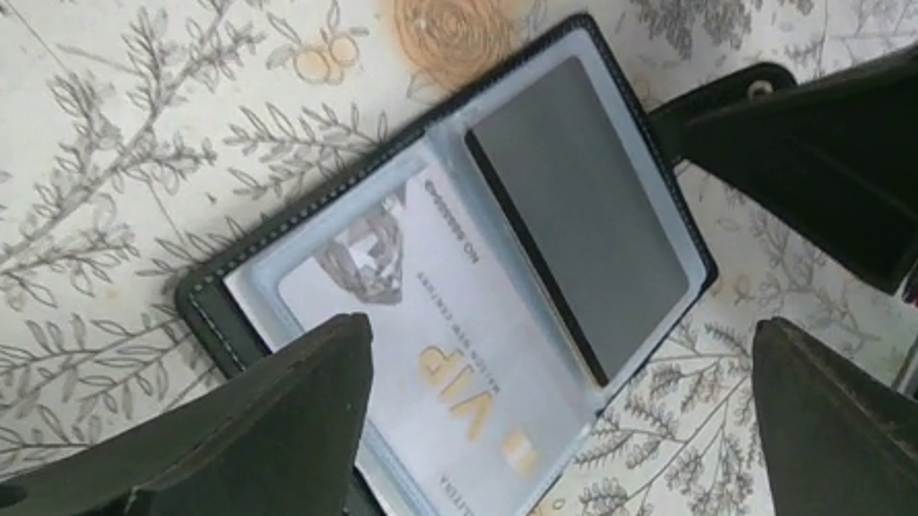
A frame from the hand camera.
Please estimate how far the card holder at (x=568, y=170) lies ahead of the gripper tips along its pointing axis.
~9.5 cm

